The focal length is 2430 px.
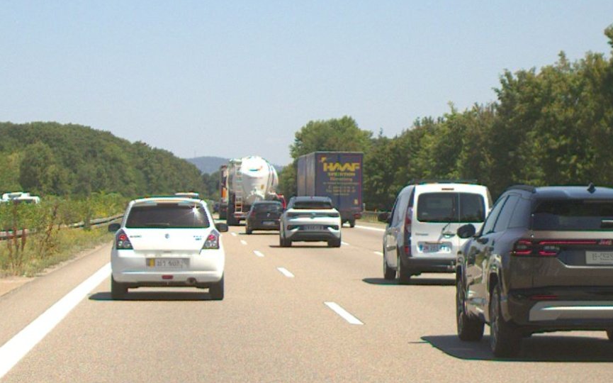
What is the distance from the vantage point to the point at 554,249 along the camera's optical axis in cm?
2173

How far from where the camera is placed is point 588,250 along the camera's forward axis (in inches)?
852

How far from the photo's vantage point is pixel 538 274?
21855mm

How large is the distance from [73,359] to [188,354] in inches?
60.7

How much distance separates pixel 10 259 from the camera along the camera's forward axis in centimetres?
4660

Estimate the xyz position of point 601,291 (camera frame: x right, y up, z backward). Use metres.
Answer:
(2.62, -0.88, -21.66)

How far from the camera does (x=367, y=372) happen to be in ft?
69.6

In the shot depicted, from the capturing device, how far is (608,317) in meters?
21.6

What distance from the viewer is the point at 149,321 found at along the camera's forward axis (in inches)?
1157

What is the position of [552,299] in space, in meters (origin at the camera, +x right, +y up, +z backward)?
(2.19, -0.95, -21.71)

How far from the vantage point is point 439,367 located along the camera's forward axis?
22032mm

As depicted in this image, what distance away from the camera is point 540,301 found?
21.9 m

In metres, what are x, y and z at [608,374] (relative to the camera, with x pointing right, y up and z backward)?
(2.62, -1.58, -21.16)
